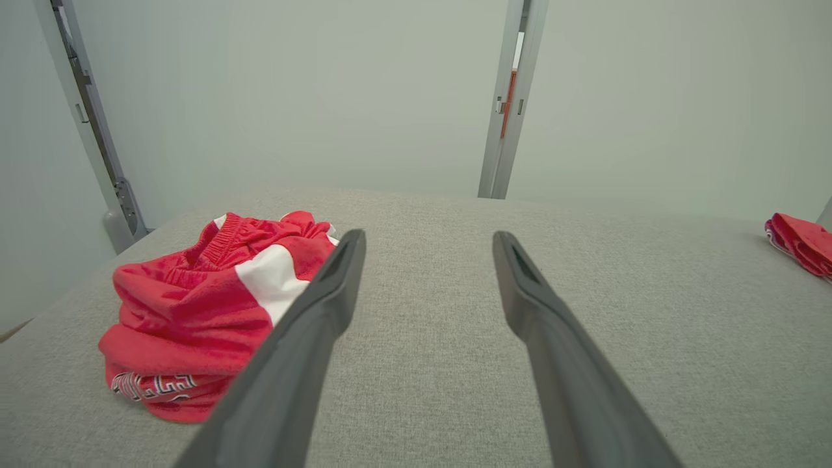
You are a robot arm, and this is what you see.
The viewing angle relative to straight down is 55°.
